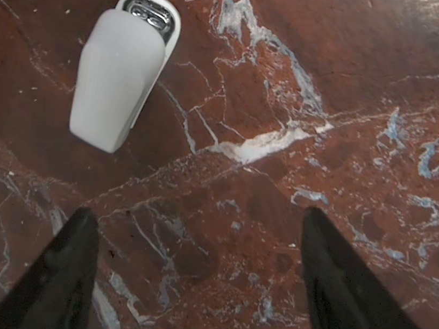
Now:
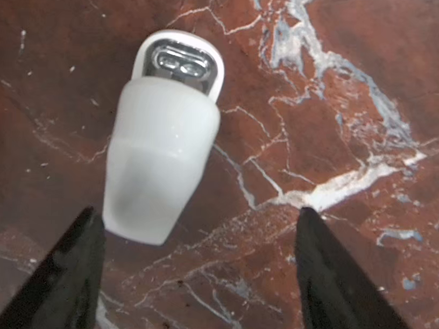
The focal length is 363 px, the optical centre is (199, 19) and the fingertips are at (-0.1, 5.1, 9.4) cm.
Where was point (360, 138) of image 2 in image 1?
[282, 103]
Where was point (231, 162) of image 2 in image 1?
[179, 108]
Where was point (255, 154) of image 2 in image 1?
[199, 104]
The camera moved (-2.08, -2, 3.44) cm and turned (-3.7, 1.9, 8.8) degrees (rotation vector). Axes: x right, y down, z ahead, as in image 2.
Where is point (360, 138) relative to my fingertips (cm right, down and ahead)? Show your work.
Match in image 1: (282, 103)
Lens distortion: small
Corrected for the turn = (282, 103) rotated by (3.7, -1.9, -8.8) degrees = (278, 66)
Parallax in x = 278 - 360 = -82 px
Pixels from centre = 278 - 199 = 79 px
Depth = (focal length * move right - pixels from centre * move ahead) / parallax = (363 * (-2.08) - 79 * 3.44) / (-82) = (-755.04 - 271.76) / (-82) = -1026.8 / (-82) = 12.5 cm
Right of the camera: about 5.6 cm
Down from the camera: about 3.9 cm
From the fingertips = (right, down, depth) - fingertips = (5.6, 3.9, 12.5) - (-0.1, 5.1, 9.4) = (5.7, -1.2, 3.1) cm
Would closing now pinch that exact spot? no
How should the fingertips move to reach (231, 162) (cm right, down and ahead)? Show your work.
Match in image 1: (179, 108)
Lens distortion: small
Corrected for the turn = (179, 108) rotated by (3.7, -1.9, -8.8) degrees = (179, 87)
Parallax in y = 87 - 162 = -75 px
Pixels from centre = 87 - 19 = 68 px
Depth = (focal length * move down - pixels from centre * move ahead) / parallax = (363 * (-2) - 68 * 3.44) / (-75) = (-726 - 233.92) / (-75) = -959.92 / (-75) = 12.8 cm
Right of the camera: about 1.1 cm
Down from the camera: about 4.7 cm
From the fingertips = (right, down, depth) - fingertips = (1.1, 4.7, 12.8) - (-0.1, 5.1, 9.4) = (1.2, -0.4, 3.4) cm
Would closing now pinch that exact spot? no
